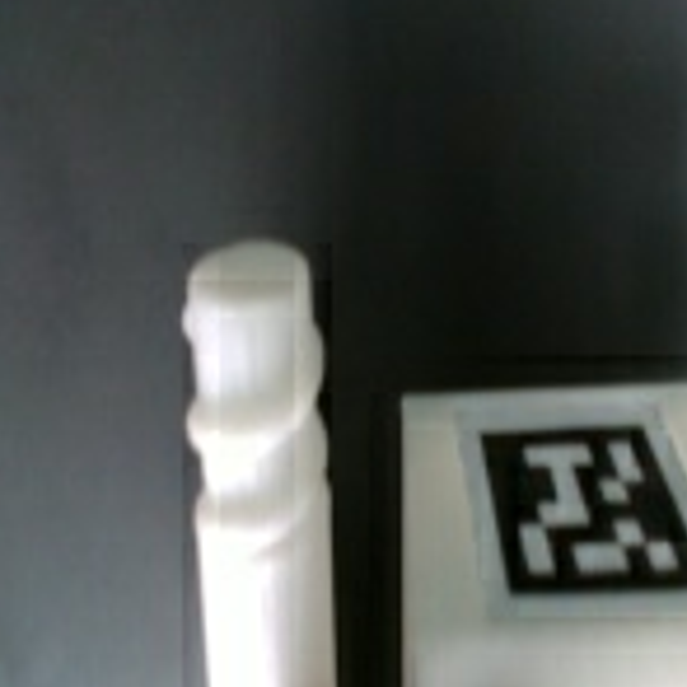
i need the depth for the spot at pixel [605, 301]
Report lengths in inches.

Around 4.2 in.

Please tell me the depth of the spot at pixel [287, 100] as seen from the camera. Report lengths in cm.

10.3 cm, roughly.

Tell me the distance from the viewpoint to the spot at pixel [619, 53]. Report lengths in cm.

9.9 cm.

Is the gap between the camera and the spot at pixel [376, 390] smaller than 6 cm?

no

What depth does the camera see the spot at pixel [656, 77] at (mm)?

Looks like 99 mm.

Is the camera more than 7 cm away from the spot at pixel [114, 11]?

yes

